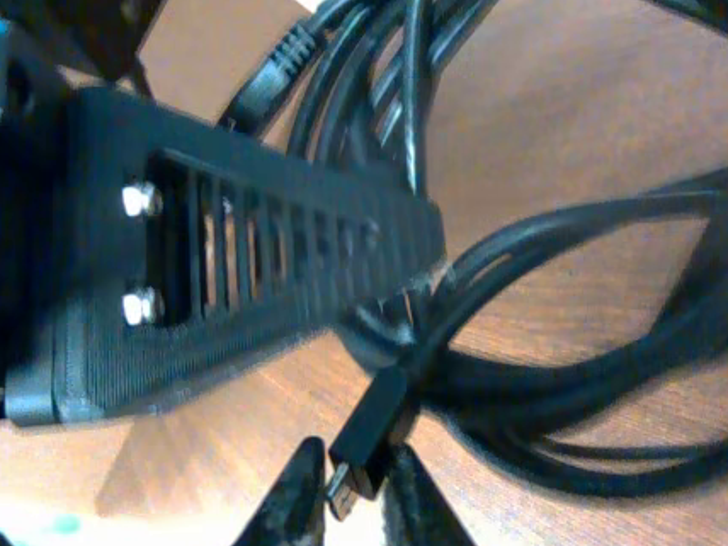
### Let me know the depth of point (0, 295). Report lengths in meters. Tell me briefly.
Seen from the camera, point (0, 295) lies at a depth of 0.091 metres.

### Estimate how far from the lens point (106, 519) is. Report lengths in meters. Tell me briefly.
From the lens, point (106, 519) is about 0.687 metres away.

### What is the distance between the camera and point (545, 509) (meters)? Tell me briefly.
Measured from the camera, point (545, 509) is 0.243 metres away.

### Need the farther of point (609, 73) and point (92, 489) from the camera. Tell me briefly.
Of point (609, 73) and point (92, 489), the one sitting further away is point (92, 489).

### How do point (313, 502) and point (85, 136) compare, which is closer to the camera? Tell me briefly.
Between point (313, 502) and point (85, 136), the lens is nearest to point (313, 502).

